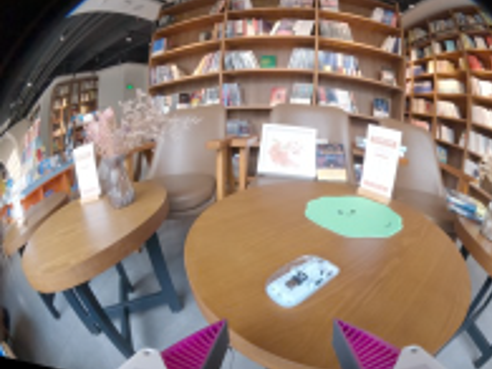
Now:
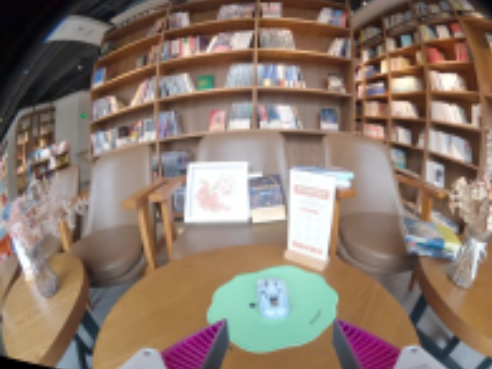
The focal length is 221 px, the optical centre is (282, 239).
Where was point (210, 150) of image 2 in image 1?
[282, 115]
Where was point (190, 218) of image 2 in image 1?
[262, 169]
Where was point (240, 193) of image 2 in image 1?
[309, 154]
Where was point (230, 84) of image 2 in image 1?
[293, 65]
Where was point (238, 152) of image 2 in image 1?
[307, 121]
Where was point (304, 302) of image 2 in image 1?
[377, 216]
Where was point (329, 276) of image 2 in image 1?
[393, 207]
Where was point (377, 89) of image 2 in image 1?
[424, 88]
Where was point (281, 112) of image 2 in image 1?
[339, 96]
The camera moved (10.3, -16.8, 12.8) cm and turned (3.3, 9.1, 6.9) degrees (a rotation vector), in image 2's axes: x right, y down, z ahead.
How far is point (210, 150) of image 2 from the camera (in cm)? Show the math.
Same point in image 1: (282, 115)
Lens distortion: too large to triangulate
Depth ≈ 100.2 cm
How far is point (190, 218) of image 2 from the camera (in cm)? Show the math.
Same point in image 1: (262, 169)
Lens distortion: too large to triangulate
Depth ≈ 92.4 cm
